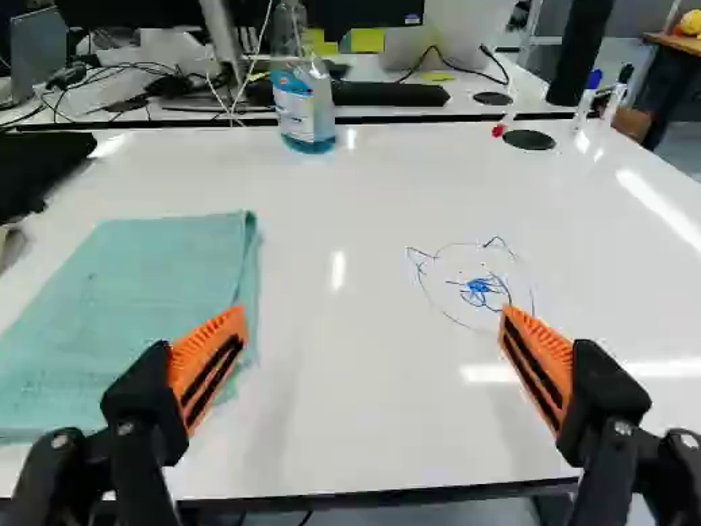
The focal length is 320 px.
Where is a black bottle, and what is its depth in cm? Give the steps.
Pixel: (584, 29)
Edges: (566, 24), (604, 32)
Apparent size = √((604 - 566)² + (32 - 24)²) = 39 px
Physical size ≈ 7.2 cm
Depth = focal length · physical size / apparent size = 320 · 7.2 / 39 = 59.1 cm
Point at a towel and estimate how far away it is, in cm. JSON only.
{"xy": [128, 307], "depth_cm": 27.3}
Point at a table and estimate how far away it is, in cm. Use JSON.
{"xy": [357, 411], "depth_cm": 22.3}
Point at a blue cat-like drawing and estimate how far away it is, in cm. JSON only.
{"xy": [474, 290], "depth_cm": 31.2}
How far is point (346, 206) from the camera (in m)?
0.423
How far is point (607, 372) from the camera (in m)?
0.117
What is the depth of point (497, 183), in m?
0.471
